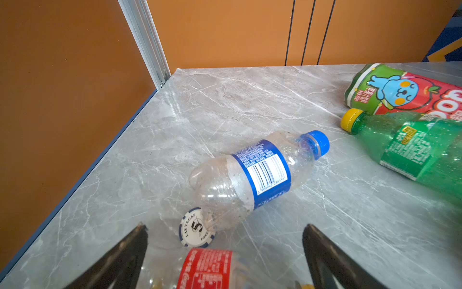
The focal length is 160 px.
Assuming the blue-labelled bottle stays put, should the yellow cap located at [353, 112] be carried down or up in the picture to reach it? Down.
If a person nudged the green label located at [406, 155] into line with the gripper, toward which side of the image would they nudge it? Left.
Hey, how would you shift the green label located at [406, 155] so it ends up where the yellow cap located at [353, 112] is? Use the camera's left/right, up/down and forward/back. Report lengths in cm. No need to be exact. Left: 1 cm, up: 5 cm, forward: 5 cm.
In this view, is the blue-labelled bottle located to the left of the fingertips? Nope.
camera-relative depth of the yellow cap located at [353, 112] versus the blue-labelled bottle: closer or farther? Farther.
